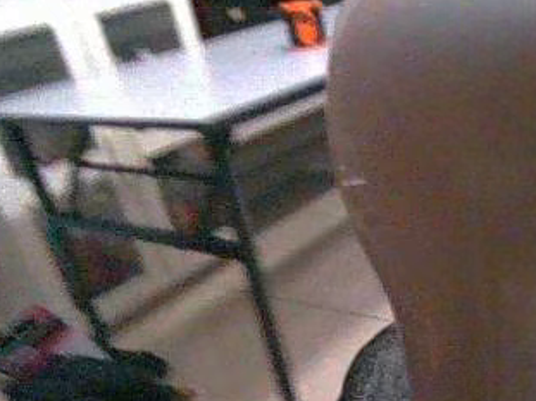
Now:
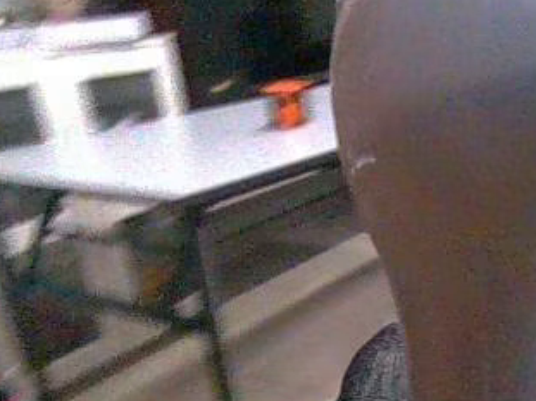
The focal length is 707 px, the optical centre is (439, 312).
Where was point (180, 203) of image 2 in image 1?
[207, 127]
